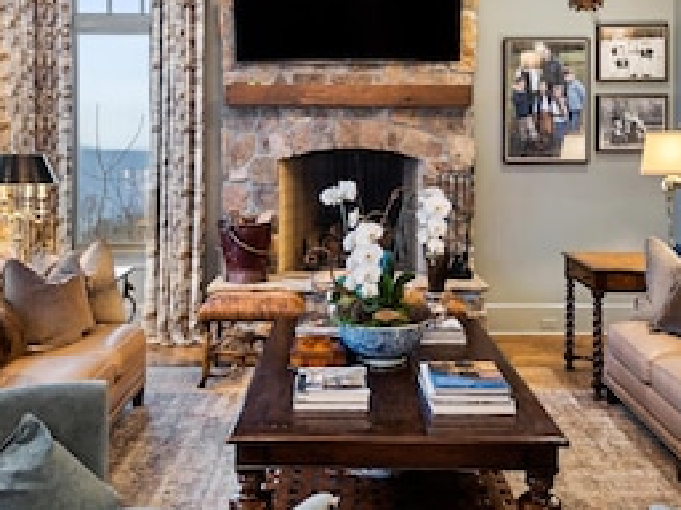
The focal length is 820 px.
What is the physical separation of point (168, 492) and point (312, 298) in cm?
190

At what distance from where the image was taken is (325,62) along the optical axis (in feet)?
17.6

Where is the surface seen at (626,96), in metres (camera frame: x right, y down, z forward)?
(1.98, -1.11, 5.53)

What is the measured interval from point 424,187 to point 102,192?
2.26 metres

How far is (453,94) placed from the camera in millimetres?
5316

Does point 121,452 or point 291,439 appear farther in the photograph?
point 121,452

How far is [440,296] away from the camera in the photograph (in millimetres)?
4297

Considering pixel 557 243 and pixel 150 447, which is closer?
pixel 150 447

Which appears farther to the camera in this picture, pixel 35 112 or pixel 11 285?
pixel 35 112

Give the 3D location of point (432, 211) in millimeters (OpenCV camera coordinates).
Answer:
(384, -195, 3416)

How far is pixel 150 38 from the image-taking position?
5.40m

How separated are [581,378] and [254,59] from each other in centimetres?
288

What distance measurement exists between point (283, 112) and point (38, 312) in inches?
91.3

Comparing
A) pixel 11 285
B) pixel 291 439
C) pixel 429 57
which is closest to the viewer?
pixel 291 439

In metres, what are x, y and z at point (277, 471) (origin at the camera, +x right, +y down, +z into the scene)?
(-0.24, 0.81, 3.29)

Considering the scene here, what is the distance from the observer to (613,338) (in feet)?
13.8

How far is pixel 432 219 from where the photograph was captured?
3432 millimetres

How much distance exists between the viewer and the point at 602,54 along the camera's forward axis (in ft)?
18.0

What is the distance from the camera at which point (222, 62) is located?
5.49 m

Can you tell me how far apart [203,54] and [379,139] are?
1.32m

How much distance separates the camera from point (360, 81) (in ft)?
17.7

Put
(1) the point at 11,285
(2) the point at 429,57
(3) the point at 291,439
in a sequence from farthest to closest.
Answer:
(2) the point at 429,57, (1) the point at 11,285, (3) the point at 291,439

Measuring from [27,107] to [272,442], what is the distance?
11.6 feet
